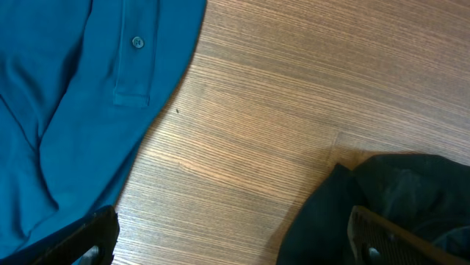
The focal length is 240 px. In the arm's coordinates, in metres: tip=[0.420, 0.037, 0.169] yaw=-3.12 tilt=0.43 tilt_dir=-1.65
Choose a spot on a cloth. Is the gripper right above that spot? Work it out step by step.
Cloth: pixel (433, 201)
Where the gripper would land: (227, 158)
Error right in the image ≈ 0.233 m
Error up in the image ≈ -0.046 m
Image right, in the arm's axes = (cos(yaw), sin(yaw)) = (cos(-3.12), sin(-3.12)) = (-1.000, -0.022)
Image up, in the arm's axes = (-sin(yaw), cos(yaw)) = (0.022, -1.000)
Move = error right · image right + error up · image up = 0.233 · (-1.000, -0.022) + (-0.046) · (0.022, -1.000) = (-0.234, 0.041) m
Goal = tip + move = (0.420, 0.037) + (-0.234, 0.041) = (0.186, 0.078) m
Length of the move = √((-0.234)² + 0.041²) = 0.238 m
Lined up (within 0.02 m)? 0.238 ≥ 0.02, so no
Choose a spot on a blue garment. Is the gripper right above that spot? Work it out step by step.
Blue garment: pixel (95, 54)
Where the gripper would land: (227, 158)
Error right in the image ≈ -0.136 m
Error up in the image ≈ 0.108 m
Image right, in the arm's axes = (cos(yaw), sin(yaw)) = (cos(-3.12), sin(-3.12)) = (-1.000, -0.022)
Image up, in the arm's axes = (-sin(yaw), cos(yaw)) = (0.022, -1.000)
Move = error right · image right + error up · image up = -0.136 · (-1.000, -0.022) + 0.108 · (0.022, -1.000) = (0.138, -0.105) m
Goal = tip + move = (0.420, 0.037) + (0.138, -0.105) = (0.558, -0.068) m
Length of the move = √(0.138² + (-0.105)²) = 0.173 m
Lined up (within 0.02 m)? 0.173 ≥ 0.02, so no
